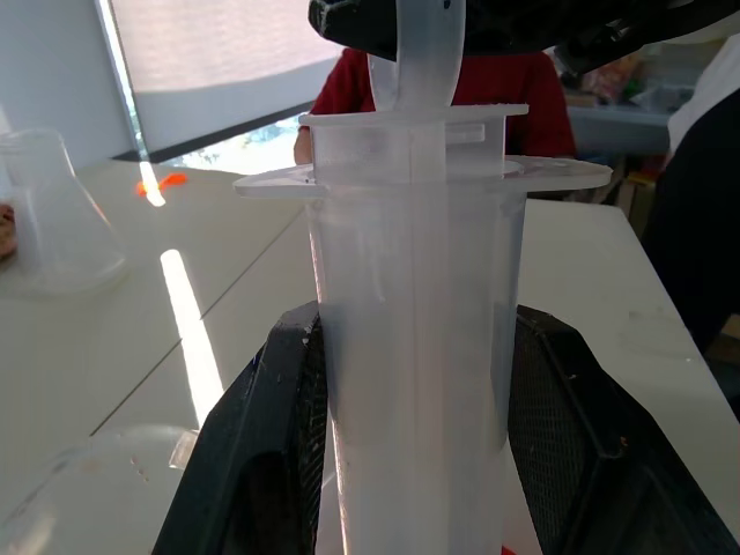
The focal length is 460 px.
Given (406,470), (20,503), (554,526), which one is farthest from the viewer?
(20,503)

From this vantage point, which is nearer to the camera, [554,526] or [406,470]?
[554,526]

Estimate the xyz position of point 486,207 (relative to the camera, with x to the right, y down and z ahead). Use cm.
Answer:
(1.9, -1.2, 7.5)

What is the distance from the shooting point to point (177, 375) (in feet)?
1.064

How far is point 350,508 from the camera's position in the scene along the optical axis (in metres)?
0.102

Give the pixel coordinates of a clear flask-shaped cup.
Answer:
[53,213]

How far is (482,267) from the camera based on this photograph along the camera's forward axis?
78 mm

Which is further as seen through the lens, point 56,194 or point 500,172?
point 56,194

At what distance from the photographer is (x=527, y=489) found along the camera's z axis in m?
0.079

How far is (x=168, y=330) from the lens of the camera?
14.45 inches

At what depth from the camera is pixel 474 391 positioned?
0.084 m

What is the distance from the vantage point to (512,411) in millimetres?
88

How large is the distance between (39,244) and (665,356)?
0.520 m

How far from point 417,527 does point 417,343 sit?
43mm

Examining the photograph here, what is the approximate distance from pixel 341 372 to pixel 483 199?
4.2 cm

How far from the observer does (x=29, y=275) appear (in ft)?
1.329

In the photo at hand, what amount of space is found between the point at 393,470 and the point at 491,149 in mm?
63

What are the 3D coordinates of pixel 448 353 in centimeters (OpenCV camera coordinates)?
(1.4, 1.3, 8.1)
